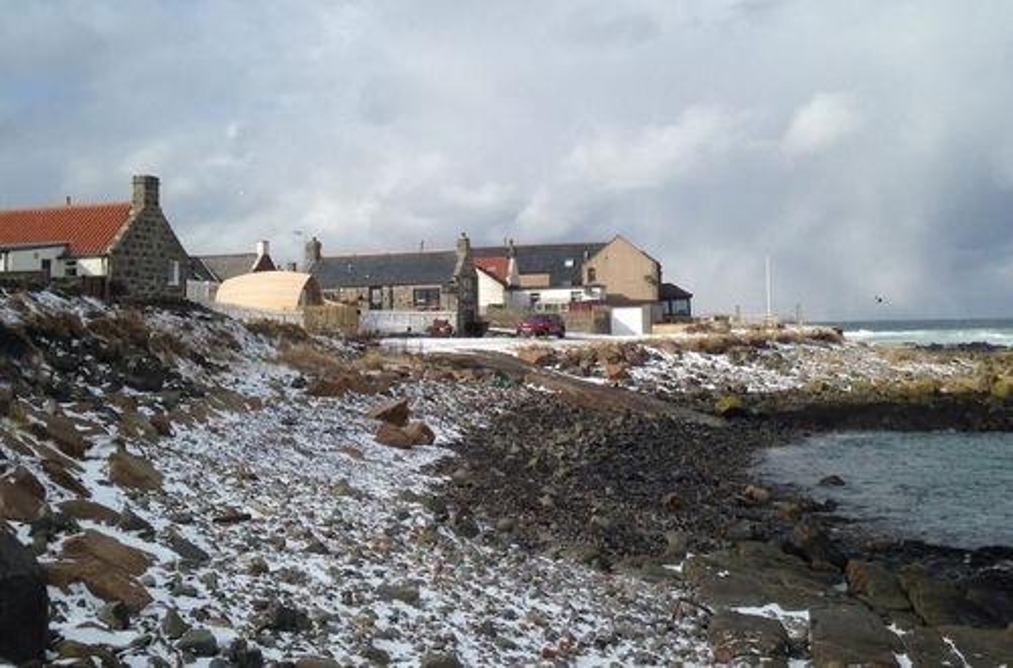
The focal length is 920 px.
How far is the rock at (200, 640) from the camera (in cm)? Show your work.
Edge pixels: (176, 645), (219, 645)
Real size: about 32.6 cm
Size in pixels = 219 - 176 = 43 px
Depth = focal length * real size / size in pixels = 920 * 32.6 / 43 = 697.5 cm
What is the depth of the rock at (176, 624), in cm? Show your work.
Edge pixels: (166, 609), (186, 632)
Real size: about 23.6 cm
Size in pixels = sqrt((186 - 166)^2 + (632 - 609)^2) = 30 px
Depth = focal length * real size / size in pixels = 920 * 23.6 / 30 = 723.7 cm
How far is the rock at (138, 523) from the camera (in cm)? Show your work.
Edge pixels: (119, 514), (152, 537)
Real size: about 38.6 cm
Size in pixels = sqrt((152 - 119)^2 + (537 - 514)^2) = 40 px
Depth = focal length * real size / size in pixels = 920 * 38.6 / 40 = 887.8 cm
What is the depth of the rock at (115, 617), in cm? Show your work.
Edge pixels: (96, 615), (130, 615)
Real size: about 25.4 cm
Size in pixels = 130 - 96 = 34 px
Depth = focal length * real size / size in pixels = 920 * 25.4 / 34 = 687.3 cm
